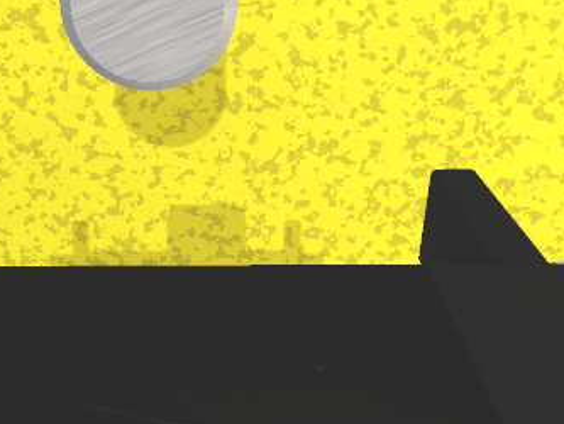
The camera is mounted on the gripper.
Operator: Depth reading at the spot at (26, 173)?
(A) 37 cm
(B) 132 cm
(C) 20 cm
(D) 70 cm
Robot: A
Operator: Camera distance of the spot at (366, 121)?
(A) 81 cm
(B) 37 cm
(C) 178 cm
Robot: B
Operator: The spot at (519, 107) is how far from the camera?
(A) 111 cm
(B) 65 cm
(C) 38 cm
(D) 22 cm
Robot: C
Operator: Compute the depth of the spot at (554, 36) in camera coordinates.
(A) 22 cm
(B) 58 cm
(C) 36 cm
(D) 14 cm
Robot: C
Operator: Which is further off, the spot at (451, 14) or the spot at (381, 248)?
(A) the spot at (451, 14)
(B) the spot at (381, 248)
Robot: B
